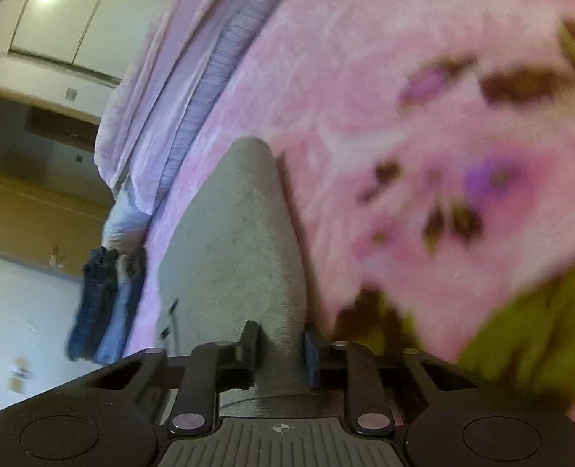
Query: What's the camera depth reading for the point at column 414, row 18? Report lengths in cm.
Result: 16.5 cm.
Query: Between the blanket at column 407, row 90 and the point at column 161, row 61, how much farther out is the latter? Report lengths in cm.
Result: 41.5 cm.
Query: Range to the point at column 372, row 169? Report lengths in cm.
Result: 16.5 cm.
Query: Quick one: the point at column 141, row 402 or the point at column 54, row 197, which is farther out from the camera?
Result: The point at column 54, row 197.
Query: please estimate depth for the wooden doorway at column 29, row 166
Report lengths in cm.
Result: 201.3 cm.
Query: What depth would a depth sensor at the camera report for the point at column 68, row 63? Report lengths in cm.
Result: 150.9 cm.
